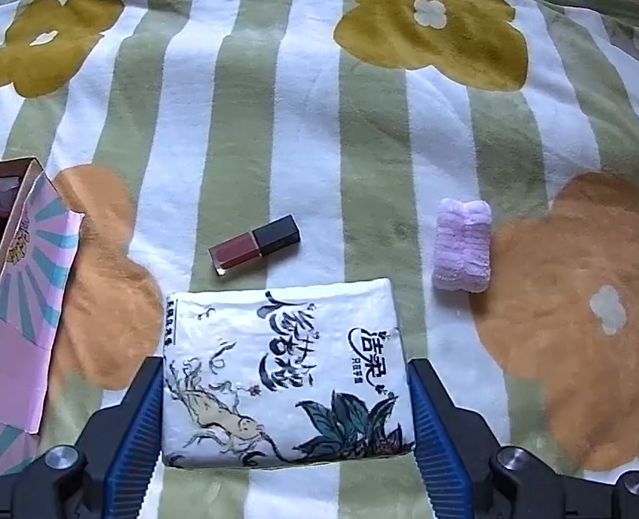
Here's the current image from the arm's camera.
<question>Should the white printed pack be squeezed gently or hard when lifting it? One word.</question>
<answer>Gently</answer>
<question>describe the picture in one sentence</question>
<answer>A gripper with blue-lined jaws is around a white printed pack on a striped, flowered cloth, with a lip gloss tube, a small fuzzy lilac roll and part of a pink box nearby.</answer>
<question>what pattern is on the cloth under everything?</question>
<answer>It has green and white stripes with big orange-brown and mustard flowers.</answer>
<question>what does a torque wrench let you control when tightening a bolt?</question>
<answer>How much torque is applied</answer>
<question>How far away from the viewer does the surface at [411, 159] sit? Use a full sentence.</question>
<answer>From where the picture was taken, the surface at [411, 159] is about 0.440 meters away.</answer>
